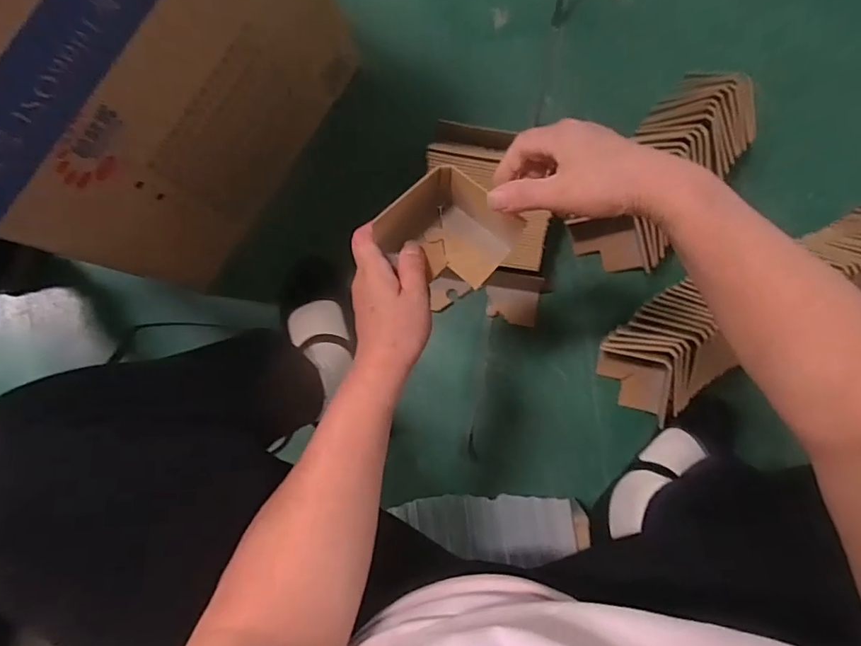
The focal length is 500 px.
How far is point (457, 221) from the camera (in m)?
0.387
